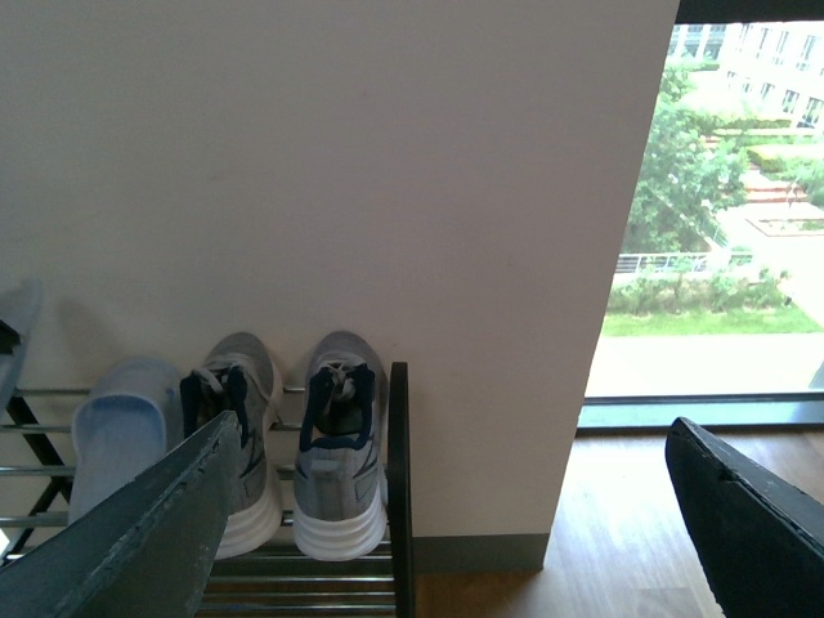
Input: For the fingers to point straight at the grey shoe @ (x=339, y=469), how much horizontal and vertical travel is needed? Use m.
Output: 0.074 metres left, then 0.280 metres down
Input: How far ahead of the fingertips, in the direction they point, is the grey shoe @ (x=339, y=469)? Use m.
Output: 0.252 metres
